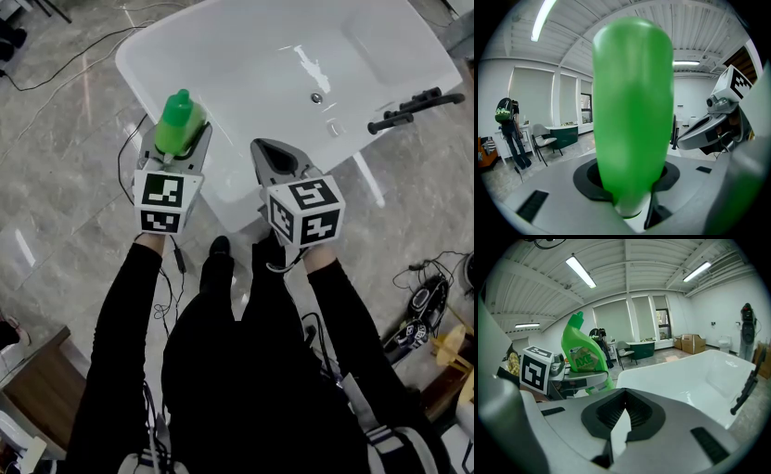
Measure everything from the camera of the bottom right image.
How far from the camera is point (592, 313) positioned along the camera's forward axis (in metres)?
2.619

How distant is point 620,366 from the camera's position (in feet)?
7.161

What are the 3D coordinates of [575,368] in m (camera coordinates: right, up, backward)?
(-0.111, -0.029, -0.135)

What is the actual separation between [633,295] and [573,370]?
3.395 meters

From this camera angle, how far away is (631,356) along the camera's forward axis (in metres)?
2.320

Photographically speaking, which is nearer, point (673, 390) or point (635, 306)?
point (673, 390)

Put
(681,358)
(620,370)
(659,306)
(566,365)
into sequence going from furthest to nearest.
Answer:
(659,306), (620,370), (681,358), (566,365)

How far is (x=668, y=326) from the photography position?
2832 millimetres

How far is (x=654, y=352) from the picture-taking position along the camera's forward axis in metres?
2.761

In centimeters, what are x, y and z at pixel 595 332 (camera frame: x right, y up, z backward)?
(-80.4, 63.3, -173.1)

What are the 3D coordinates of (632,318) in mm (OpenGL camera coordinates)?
(305, 1556, -2640)

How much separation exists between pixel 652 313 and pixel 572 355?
3320 mm

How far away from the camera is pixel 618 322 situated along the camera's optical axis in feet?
9.179

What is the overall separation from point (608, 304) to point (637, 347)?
7.542 ft

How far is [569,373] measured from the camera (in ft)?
0.401

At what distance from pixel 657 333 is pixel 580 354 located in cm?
320.0

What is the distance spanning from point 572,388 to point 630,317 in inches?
121.38

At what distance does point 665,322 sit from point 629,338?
1.955 metres

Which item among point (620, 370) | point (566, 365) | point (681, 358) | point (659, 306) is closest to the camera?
point (566, 365)

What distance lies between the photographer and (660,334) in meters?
2.990

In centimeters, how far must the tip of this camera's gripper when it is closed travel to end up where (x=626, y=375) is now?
58.9

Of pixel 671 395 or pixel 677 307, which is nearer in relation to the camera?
pixel 671 395

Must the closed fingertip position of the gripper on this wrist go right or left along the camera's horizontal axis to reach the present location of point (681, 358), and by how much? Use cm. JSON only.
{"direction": "right", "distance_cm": 64.6}

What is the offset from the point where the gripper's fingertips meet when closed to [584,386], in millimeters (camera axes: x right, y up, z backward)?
(-77, -10, -19)

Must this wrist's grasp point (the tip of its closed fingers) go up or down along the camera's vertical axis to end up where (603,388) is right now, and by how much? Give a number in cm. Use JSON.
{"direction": "down", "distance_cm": 3.3}

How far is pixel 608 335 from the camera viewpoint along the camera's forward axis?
2969 mm

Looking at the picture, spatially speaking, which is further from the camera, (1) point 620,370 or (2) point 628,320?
(2) point 628,320
